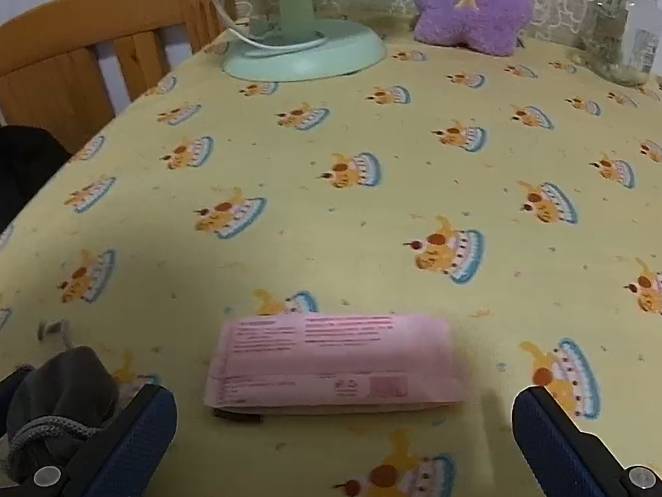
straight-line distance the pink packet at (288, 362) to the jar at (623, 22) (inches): 19.3
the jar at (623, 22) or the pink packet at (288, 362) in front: pink packet
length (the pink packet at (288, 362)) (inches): 3.7
